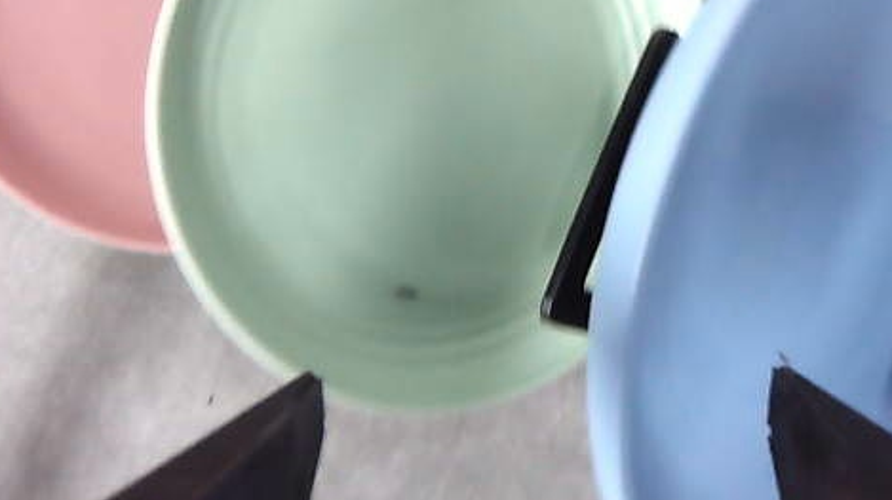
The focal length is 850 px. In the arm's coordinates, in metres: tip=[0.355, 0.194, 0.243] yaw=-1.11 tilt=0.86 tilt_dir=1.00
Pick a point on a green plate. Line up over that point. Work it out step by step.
Green plate: at (415, 4)
Where the gripper would land: (639, 416)
Offset right in the picture ≈ -0.099 m
Offset up in the picture ≈ 0.138 m
Picture right, in the arm's axes = (cos(yaw), sin(yaw)) = (cos(-1.11), sin(-1.11)) = (0.445, -0.896)
Picture up, in the arm's axes = (-sin(yaw), cos(yaw)) = (0.896, 0.445)
Move = offset right × picture right + offset up × picture up = -0.099 × (0.445, -0.896) + 0.138 × (0.896, 0.445) = (0.080, 0.150) m
New position = tip + move = (0.355, 0.194) + (0.080, 0.150) = (0.435, 0.344) m
Distance to move = √(0.080² + 0.150²) = 0.170 m
Lined up before the move (within 0.02 m)? 0.170 ≥ 0.02, so no
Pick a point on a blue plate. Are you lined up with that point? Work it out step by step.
Blue plate: at (862, 134)
Where the gripper would land: (639, 416)
Offset right in the picture ≈ 0.032 m
Offset up in the picture ≈ 0.073 m
Picture right, in the arm's axes = (cos(yaw), sin(yaw)) = (cos(-1.11), sin(-1.11)) = (0.445, -0.896)
Picture up, in the arm's axes = (-sin(yaw), cos(yaw)) = (0.896, 0.445)
Move = offset right × picture right + offset up × picture up = 0.032 × (0.445, -0.896) + 0.073 × (0.896, 0.445) = (0.080, 0.004) m
New position = tip + move = (0.355, 0.194) + (0.080, 0.004) = (0.435, 0.198) m
Distance to move = √(0.080² + 0.004²) = 0.080 m
Lined up (within 0.02 m)? 0.080 ≥ 0.02, so no
